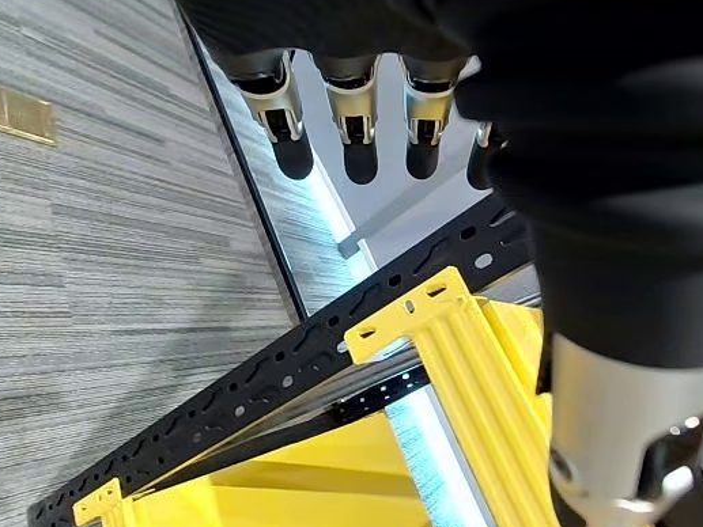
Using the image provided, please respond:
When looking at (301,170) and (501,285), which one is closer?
(301,170)

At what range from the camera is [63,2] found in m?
1.11

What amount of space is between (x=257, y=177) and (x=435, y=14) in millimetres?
1276

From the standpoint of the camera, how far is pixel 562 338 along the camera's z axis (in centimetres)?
6.3

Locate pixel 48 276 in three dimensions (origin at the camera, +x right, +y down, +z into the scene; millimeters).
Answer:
(-481, 23, 720)

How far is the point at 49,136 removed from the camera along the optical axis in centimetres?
87.1

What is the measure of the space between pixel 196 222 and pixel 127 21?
0.67 meters

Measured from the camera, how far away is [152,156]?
104.1 cm

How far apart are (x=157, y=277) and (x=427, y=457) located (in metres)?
0.73

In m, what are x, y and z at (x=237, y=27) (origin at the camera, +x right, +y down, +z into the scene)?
(-0.022, -0.045, 0.087)

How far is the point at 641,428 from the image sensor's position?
59mm

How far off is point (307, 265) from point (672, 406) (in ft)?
3.88

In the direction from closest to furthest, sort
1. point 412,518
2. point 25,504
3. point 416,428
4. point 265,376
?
1. point 265,376
2. point 25,504
3. point 412,518
4. point 416,428

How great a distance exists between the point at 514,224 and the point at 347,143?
113 mm

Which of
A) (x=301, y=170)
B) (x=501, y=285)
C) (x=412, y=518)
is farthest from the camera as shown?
(x=412, y=518)

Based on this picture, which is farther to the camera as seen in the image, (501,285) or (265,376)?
(265,376)

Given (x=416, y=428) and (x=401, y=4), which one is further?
(x=416, y=428)

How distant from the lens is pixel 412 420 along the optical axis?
3.441 ft

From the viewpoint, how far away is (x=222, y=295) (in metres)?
0.96

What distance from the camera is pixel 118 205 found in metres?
0.90

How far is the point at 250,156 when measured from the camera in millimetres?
1310

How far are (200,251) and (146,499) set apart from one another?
0.64 meters

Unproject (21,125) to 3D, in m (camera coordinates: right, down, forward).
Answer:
(-0.597, -0.249, 0.837)
